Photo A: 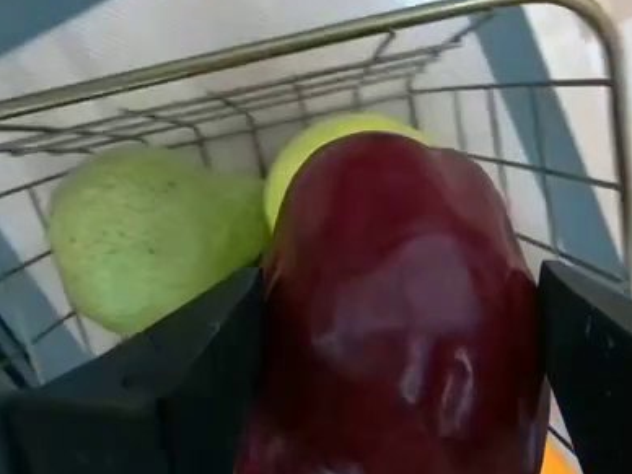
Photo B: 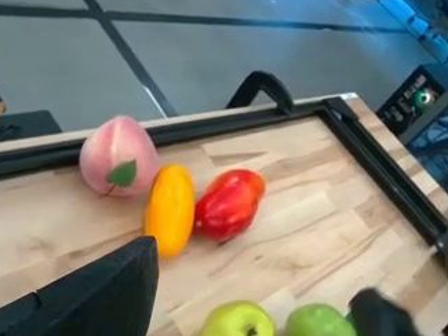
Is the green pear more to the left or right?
right
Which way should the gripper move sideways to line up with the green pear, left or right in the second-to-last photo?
left
